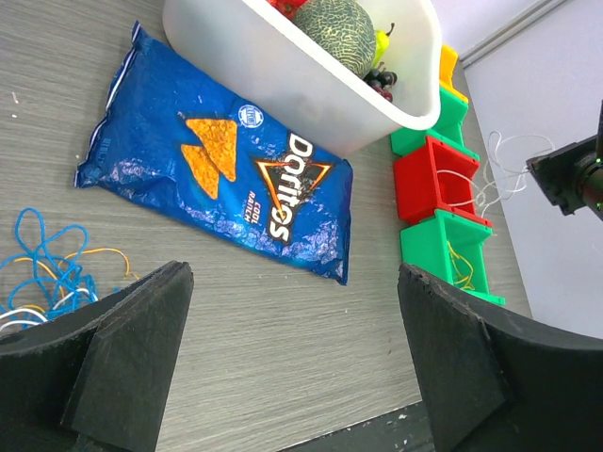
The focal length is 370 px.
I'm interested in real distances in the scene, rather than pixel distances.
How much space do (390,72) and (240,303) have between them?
1.260 feet

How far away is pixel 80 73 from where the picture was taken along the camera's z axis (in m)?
0.353

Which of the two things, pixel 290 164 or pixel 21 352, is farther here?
pixel 290 164

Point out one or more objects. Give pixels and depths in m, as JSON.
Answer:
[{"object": "table", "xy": [284, 358], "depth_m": 0.393}, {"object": "white tub", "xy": [284, 76], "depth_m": 0.379}, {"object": "blue chip bag", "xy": [221, 193], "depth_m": 0.378}]

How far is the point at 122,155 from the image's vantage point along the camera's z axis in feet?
1.052

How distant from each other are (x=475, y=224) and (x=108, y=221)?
0.487 meters

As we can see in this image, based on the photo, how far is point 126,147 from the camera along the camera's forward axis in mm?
323

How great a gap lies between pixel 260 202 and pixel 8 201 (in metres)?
0.220

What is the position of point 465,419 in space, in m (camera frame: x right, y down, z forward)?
(0.041, 0.047, 0.091)

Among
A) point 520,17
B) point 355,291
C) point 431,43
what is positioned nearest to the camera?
point 355,291

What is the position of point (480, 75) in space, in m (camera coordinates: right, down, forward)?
(0.447, -0.381, 0.917)

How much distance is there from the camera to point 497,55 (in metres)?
0.887

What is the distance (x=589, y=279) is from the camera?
708mm

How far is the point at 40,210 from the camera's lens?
0.302 meters

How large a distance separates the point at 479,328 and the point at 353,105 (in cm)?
34.1

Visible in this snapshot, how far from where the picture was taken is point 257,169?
1.369 ft

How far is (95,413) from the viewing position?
0.261 ft

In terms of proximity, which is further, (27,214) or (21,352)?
(27,214)
